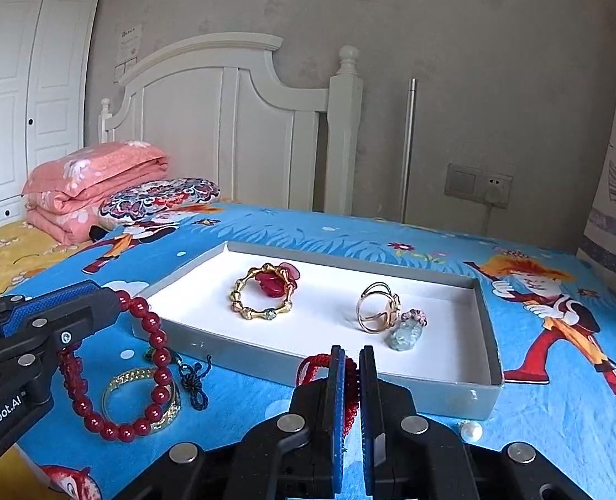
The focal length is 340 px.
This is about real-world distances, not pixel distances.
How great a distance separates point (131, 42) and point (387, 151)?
1561mm

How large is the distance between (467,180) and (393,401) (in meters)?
0.86

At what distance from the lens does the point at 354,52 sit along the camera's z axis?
82.5cm

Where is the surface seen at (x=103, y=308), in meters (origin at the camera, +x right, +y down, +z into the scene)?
(-0.098, 0.025, 0.139)

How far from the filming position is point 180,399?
0.20 metres

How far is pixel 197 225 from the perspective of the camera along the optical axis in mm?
563

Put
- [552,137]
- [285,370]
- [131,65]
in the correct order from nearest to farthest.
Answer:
[285,370] → [552,137] → [131,65]

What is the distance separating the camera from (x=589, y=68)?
0.55 meters

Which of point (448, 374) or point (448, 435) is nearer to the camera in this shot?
point (448, 435)

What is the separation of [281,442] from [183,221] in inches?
22.06

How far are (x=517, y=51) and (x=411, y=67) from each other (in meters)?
0.29

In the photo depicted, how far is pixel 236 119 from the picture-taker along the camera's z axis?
109.4 centimetres

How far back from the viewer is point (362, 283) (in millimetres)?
355

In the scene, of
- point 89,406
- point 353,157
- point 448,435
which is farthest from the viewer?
point 353,157

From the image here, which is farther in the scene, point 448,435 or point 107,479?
point 107,479

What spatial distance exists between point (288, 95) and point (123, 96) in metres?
1.16

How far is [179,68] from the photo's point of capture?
117.2cm

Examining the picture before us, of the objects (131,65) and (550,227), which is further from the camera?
(131,65)

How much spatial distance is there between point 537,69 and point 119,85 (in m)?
1.92

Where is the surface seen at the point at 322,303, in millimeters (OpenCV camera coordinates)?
(14, 51, 326)

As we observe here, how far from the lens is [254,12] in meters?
1.00

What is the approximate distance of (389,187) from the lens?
0.93m

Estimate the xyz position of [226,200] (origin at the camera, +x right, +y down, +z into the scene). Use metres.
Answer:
(-0.291, -0.178, 1.184)
